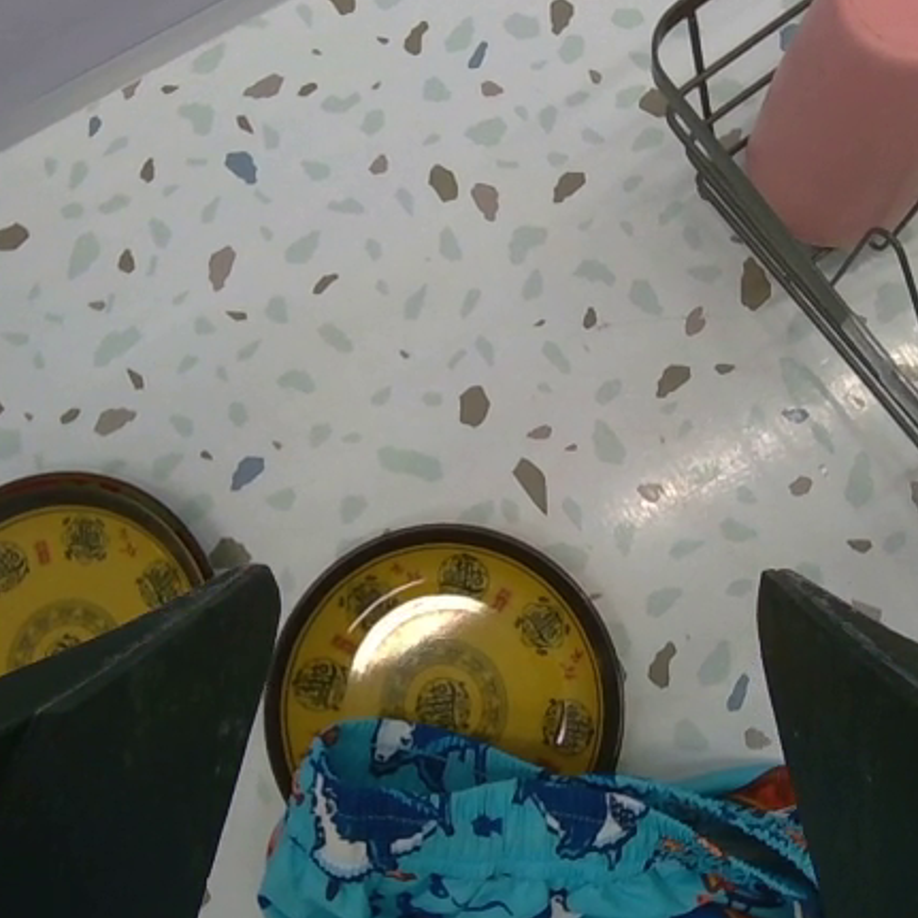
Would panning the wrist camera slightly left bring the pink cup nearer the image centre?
no

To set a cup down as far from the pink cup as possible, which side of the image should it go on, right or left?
left

